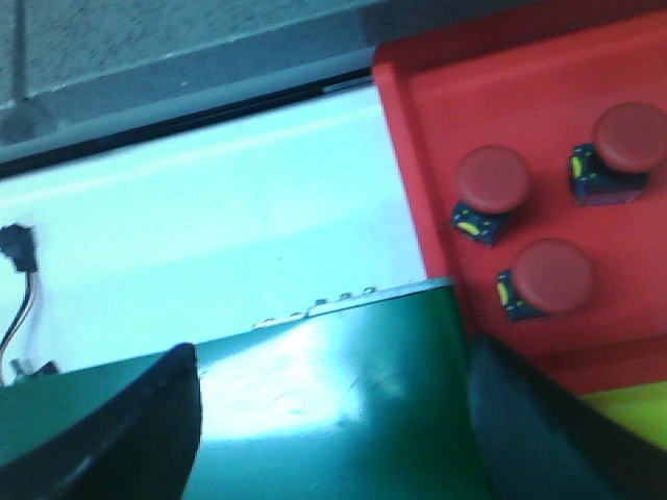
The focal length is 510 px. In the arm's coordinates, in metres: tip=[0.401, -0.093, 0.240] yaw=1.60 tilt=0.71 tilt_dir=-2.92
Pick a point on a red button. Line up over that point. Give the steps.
Red button: pixel (494, 177)
Going straight down, the gripper lands at: (392, 399)
Offset right in the picture ≈ 0.060 m
Offset up in the picture ≈ 0.108 m
Picture right, in the arm's axes = (cos(yaw), sin(yaw)) = (cos(1.60), sin(1.60)) = (-0.029, 1.000)
Picture up, in the arm's axes = (-sin(yaw), cos(yaw)) = (-1.000, -0.029)
Move = offset right × picture right + offset up × picture up = 0.060 × (-0.029, 1.000) + 0.108 × (-1.000, -0.029) = (-0.110, 0.057) m
Target = tip + move = (0.401, -0.093) + (-0.110, 0.057) = (0.291, -0.036) m
Length of the move = √((-0.110)² + 0.057²) = 0.124 m
Lined up before moving (within 0.02 m)? 0.124 ≥ 0.02, so no
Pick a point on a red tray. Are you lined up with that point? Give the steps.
Red tray: pixel (532, 98)
Going straight down, the gripper lands at: (392, 399)
Offset right in the picture ≈ 0.103 m
Offset up in the picture ≈ 0.197 m
Picture right, in the arm's axes = (cos(yaw), sin(yaw)) = (cos(1.60), sin(1.60)) = (-0.029, 1.000)
Picture up, in the arm's axes = (-sin(yaw), cos(yaw)) = (-1.000, -0.029)
Move = offset right × picture right + offset up × picture up = 0.103 × (-0.029, 1.000) + 0.197 × (-1.000, -0.029) = (-0.200, 0.097) m
Target = tip + move = (0.401, -0.093) + (-0.200, 0.097) = (0.201, 0.004) m
Length of the move = √((-0.200)² + 0.097²) = 0.222 m
Lined up (within 0.02 m)? 0.222 ≥ 0.02, so no
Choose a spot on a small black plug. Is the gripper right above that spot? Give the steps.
Small black plug: pixel (17, 242)
Going straight down, the gripper lands at: (392, 399)
Offset right in the picture ≈ -0.279 m
Offset up in the picture ≈ 0.122 m
Picture right, in the arm's axes = (cos(yaw), sin(yaw)) = (cos(1.60), sin(1.60)) = (-0.029, 1.000)
Picture up, in the arm's axes = (-sin(yaw), cos(yaw)) = (-1.000, -0.029)
Move = offset right × picture right + offset up × picture up = -0.279 × (-0.029, 1.000) + 0.122 × (-1.000, -0.029) = (-0.114, -0.283) m
Target = tip + move = (0.401, -0.093) + (-0.114, -0.283) = (0.287, -0.376) m
Length of the move = √((-0.114)² + (-0.283)²) = 0.305 m
Lined up (within 0.02 m)? 0.305 ≥ 0.02, so no
